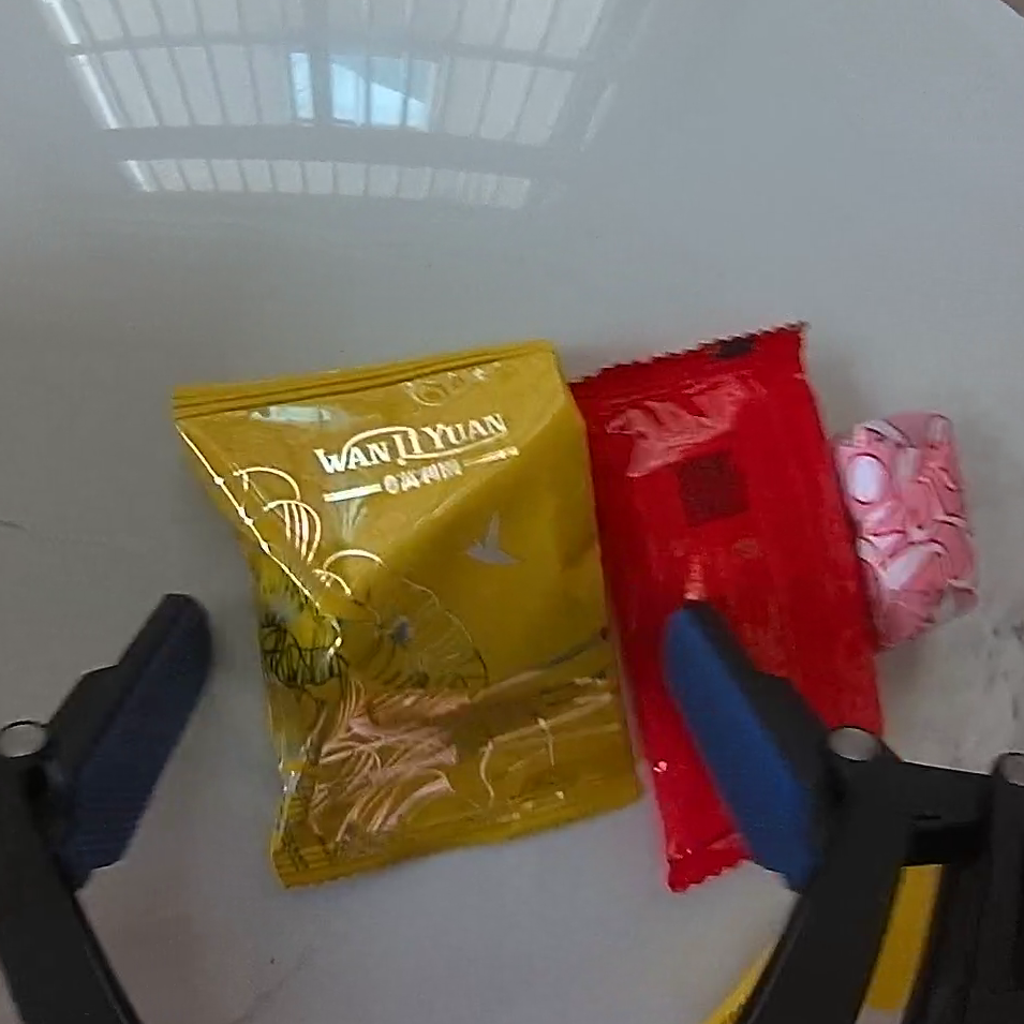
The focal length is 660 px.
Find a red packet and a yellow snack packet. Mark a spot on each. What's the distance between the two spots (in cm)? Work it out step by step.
Red packet: at (733, 558), depth ≈ 11.5 cm
Yellow snack packet: at (423, 611), depth ≈ 10.4 cm
Difference in the image plane ≈ 5.9 cm
Depth difference = 11.5 - 10.4 = 1.1 cm
Distance = √(difference in the image plane² + depth difference²) = √(5.9² + 1.1²) = 6.0 cm
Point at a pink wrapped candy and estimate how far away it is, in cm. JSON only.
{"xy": [910, 525], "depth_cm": 10.9}
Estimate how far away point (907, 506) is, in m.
0.11
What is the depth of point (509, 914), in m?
0.11
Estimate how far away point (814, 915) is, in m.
0.04
